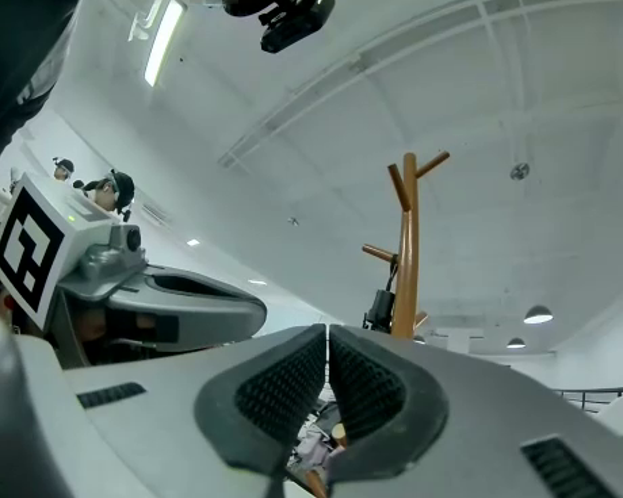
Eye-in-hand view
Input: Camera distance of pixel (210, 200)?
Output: Estimated at 379.9 cm.
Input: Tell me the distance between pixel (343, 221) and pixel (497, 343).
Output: About 577.9 cm apart.
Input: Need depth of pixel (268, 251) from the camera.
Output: Its depth is about 461.3 cm.
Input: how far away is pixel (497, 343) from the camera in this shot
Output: Close to 439.6 cm.
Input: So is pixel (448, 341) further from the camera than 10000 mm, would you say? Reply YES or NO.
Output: NO
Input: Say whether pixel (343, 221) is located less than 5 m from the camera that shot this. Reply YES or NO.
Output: YES
